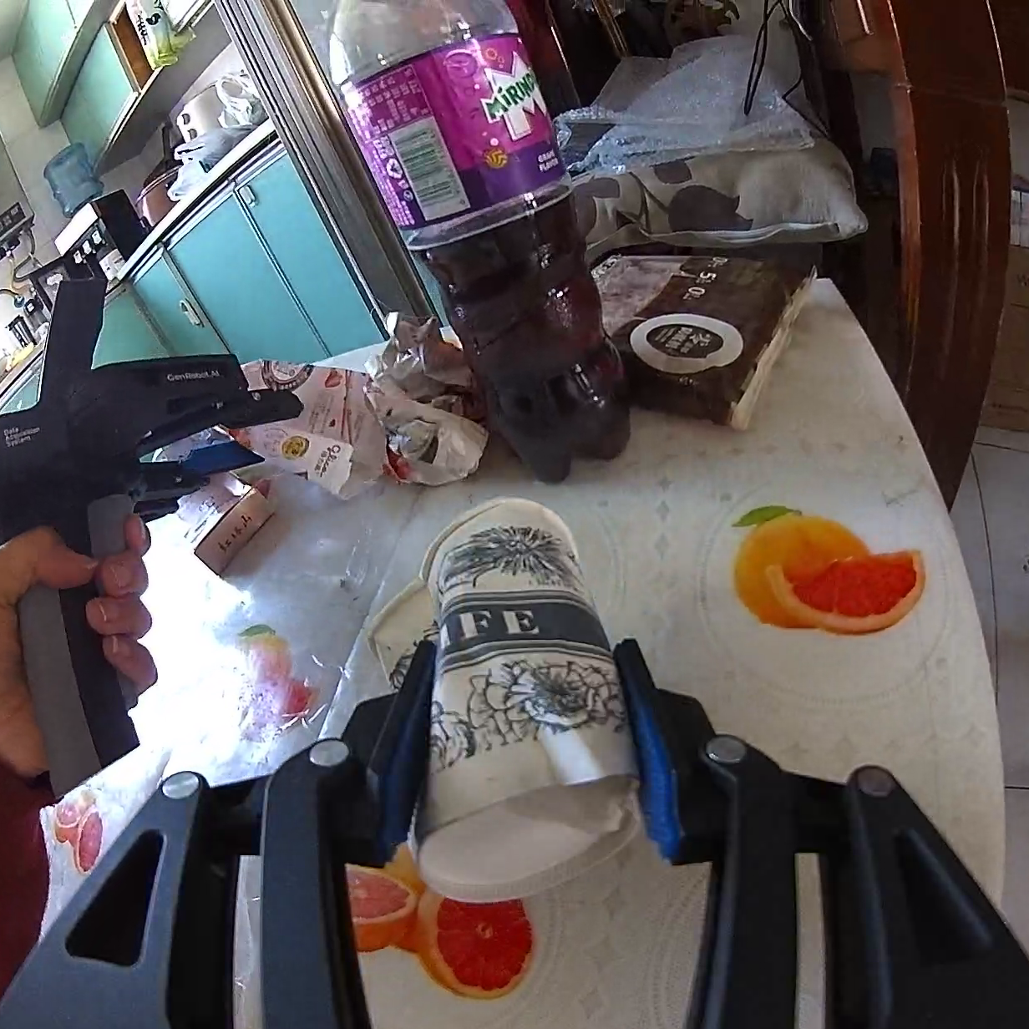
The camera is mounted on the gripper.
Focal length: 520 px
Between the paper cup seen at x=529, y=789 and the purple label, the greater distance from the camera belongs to the purple label.
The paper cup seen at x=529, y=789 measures 4 cm across.
